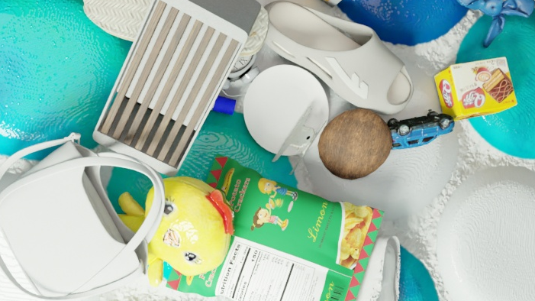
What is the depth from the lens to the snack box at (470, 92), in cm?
113.2
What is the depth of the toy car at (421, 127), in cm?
109.6
